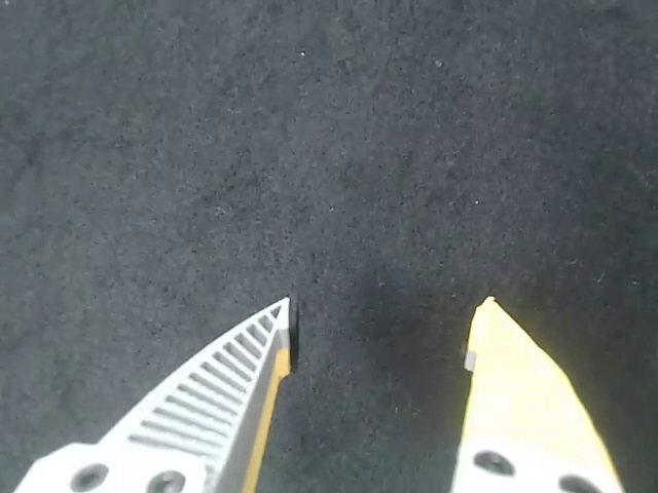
**Question:** From where this photo was taken, how far away is the surface at (17, 478) (m)? No need to be exact.
**Answer:** 0.16 metres

**Question:** Report the depth value at the surface at (507, 69). Report lengths in m. No need to be exact.
**Answer:** 0.15 metres

**Question:** From the camera's point of view, is the surface at (450, 41) more than 0.07 metres away?
**Answer:** yes

